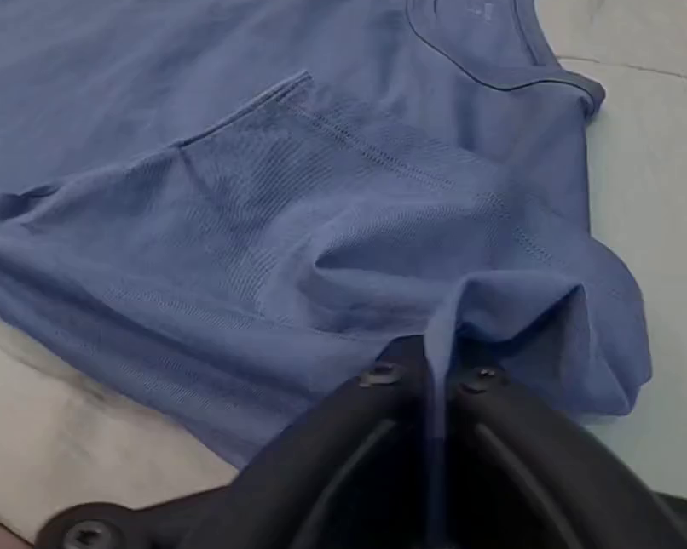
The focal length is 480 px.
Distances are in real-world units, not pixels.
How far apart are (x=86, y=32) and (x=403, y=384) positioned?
308 mm

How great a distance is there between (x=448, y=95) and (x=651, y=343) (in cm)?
14.0

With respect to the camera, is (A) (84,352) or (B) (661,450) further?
(A) (84,352)

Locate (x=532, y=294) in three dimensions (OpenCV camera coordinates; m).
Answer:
(0.049, 0.007, 0.121)

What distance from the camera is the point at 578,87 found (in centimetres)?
19.4

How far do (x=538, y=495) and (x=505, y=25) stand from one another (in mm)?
260

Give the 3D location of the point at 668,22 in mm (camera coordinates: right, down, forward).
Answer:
(226, -167, 250)

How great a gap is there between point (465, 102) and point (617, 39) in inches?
5.26

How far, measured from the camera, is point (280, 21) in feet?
0.82

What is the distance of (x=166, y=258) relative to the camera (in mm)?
171

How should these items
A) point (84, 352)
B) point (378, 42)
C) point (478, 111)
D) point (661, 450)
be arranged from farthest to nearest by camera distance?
point (378, 42)
point (478, 111)
point (84, 352)
point (661, 450)

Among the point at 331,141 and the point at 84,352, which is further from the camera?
the point at 331,141

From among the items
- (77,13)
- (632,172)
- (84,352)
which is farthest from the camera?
(77,13)

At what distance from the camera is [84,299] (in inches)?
6.11

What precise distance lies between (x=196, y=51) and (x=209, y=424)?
19.9cm

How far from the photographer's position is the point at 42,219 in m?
0.17

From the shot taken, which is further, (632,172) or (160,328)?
(632,172)

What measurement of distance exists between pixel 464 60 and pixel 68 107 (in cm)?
21.6

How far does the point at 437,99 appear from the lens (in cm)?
20.7

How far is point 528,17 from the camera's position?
24.8 centimetres

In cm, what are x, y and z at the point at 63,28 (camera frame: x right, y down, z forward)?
(-20.6, -15.3, 27.8)

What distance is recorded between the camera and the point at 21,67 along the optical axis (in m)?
0.26

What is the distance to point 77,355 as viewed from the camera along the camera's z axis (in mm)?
158
